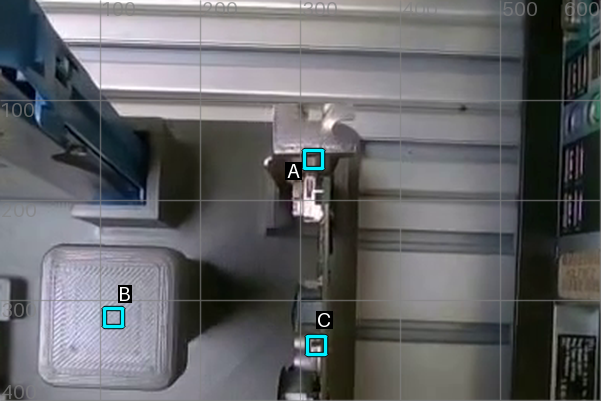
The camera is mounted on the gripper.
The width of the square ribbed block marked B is 2.8 cm.
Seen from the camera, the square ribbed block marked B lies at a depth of 11.7 cm.
